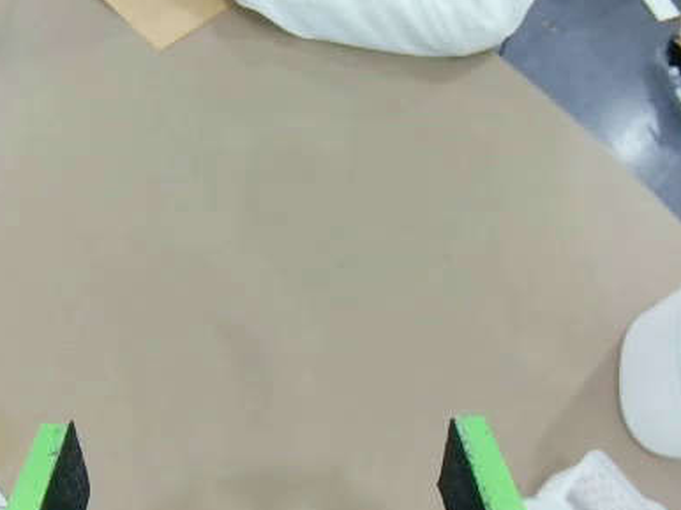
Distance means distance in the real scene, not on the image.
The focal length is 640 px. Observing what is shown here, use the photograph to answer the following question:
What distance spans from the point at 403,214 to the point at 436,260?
0.048 m

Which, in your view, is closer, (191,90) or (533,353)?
(533,353)

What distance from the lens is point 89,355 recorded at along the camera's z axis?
461 millimetres

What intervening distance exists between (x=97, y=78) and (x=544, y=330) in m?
0.458

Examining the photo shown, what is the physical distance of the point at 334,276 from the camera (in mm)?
509

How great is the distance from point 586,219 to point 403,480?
11.20 inches

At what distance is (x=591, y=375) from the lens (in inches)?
19.80

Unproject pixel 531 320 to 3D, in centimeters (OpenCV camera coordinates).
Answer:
(15.9, 5.4, 51.4)

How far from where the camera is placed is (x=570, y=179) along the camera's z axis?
571 millimetres

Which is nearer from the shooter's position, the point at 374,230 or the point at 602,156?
the point at 374,230

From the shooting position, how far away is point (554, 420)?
0.485 metres

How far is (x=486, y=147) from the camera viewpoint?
0.572 metres

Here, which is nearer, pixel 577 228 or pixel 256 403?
pixel 256 403

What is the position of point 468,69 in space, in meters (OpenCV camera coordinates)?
(0.128, -0.180, 0.604)

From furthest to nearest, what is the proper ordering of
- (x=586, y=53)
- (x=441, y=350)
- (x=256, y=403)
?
(x=586, y=53) > (x=441, y=350) > (x=256, y=403)

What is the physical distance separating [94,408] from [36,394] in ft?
0.160

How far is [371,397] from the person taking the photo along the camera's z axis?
1.563ft

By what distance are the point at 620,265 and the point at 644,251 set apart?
3.5cm

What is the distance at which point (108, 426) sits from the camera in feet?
1.457

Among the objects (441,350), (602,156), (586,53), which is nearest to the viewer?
(441,350)

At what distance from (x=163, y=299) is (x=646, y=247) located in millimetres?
432

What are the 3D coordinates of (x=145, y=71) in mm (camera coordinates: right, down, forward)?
(-180, -172, 563)

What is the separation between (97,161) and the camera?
20.60 inches
